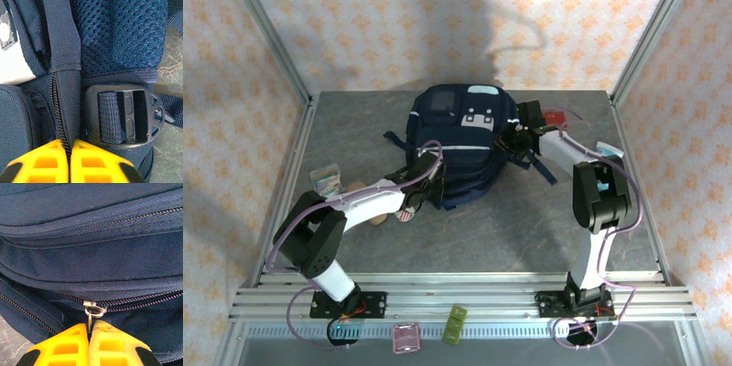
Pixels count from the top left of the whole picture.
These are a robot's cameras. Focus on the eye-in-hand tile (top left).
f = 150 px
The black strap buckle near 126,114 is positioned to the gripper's right.
